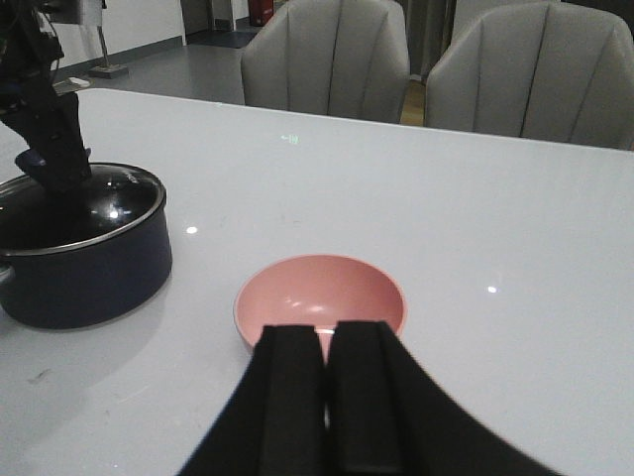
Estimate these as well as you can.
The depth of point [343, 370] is 3.7 inches.
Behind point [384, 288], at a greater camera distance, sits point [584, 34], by 28.4 inches.
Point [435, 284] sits 19.5 inches from the camera.
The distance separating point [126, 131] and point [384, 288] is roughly 25.7 inches.
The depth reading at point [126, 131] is 34.5 inches.
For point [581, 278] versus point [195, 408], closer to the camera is point [195, 408].
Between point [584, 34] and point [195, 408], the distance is 46.9 inches.
